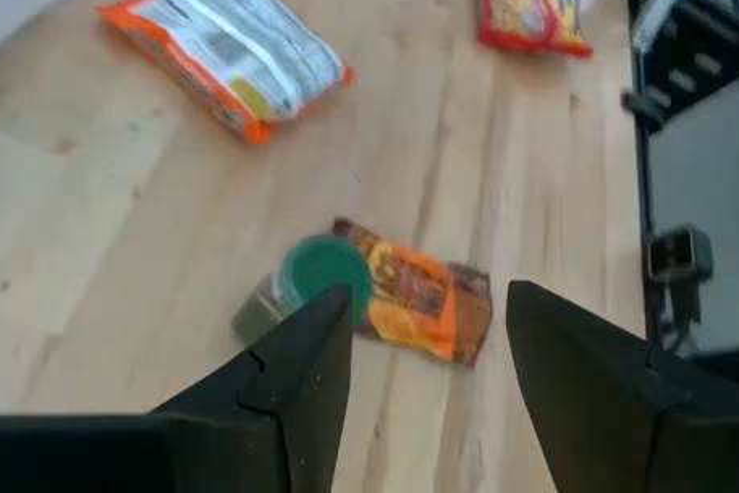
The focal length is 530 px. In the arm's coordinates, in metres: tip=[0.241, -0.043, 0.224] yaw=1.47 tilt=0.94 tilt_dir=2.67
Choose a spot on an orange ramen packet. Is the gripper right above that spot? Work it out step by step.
Orange ramen packet: at (209, 25)
Spot straight below the gripper: (217, 421)
Error right in the image ~ -0.048 m
Error up in the image ~ 0.249 m
Image right, in the arm's axes = (cos(yaw), sin(yaw)) = (cos(1.47), sin(1.47)) = (0.101, 0.995)
Image up, in the arm's axes = (-sin(yaw), cos(yaw)) = (-0.995, 0.101)
Move = error right * image right + error up * image up = -0.048 * (0.101, 0.995) + 0.249 * (-0.995, 0.101) = (-0.253, -0.023) m
Target = tip + move = (0.241, -0.043) + (-0.253, -0.023) = (-0.012, -0.066) m
Distance to move = sqrt((-0.253)**2 + (-0.023)**2) = 0.254 m
Lined up (within 0.02 m)? 0.254 >= 0.02, so no
